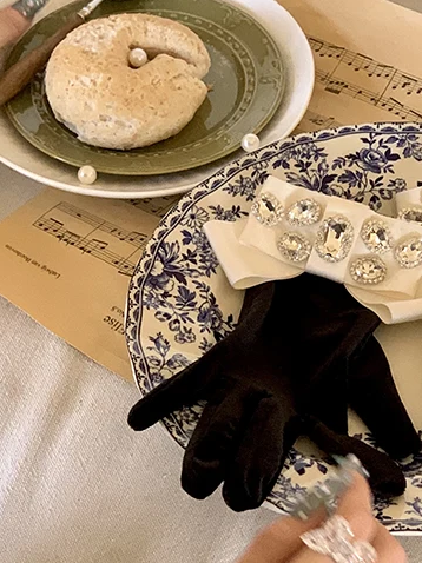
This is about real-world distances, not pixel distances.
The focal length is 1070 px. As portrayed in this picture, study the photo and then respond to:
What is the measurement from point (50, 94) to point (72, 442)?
0.25 m

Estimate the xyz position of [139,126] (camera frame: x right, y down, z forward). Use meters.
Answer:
(-0.05, -0.10, 0.72)

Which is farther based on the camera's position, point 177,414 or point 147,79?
point 147,79

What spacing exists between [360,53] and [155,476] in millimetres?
381

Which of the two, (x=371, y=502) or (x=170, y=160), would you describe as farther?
(x=170, y=160)

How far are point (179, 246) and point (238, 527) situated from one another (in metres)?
0.17

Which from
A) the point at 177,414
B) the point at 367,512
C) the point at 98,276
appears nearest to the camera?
the point at 367,512

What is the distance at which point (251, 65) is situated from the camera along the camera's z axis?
789 mm

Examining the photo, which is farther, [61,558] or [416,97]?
[416,97]

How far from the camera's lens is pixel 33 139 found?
0.74 metres

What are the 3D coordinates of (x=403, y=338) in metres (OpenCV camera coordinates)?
(0.11, 0.03, 0.62)

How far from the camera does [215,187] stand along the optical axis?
0.68 m

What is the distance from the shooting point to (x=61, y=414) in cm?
64

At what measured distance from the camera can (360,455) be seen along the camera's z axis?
0.54m

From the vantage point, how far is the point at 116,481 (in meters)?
0.61

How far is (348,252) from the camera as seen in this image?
630 millimetres

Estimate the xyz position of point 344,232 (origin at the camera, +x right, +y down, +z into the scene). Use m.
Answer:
(0.08, -0.03, 0.63)

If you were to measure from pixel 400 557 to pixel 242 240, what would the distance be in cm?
23

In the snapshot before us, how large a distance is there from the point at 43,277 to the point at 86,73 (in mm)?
139

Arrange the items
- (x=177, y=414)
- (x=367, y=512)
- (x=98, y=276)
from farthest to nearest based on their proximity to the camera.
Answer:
(x=98, y=276) → (x=177, y=414) → (x=367, y=512)

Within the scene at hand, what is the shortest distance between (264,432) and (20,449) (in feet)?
0.55

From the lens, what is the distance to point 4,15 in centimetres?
79

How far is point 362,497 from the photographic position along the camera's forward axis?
1.62 ft
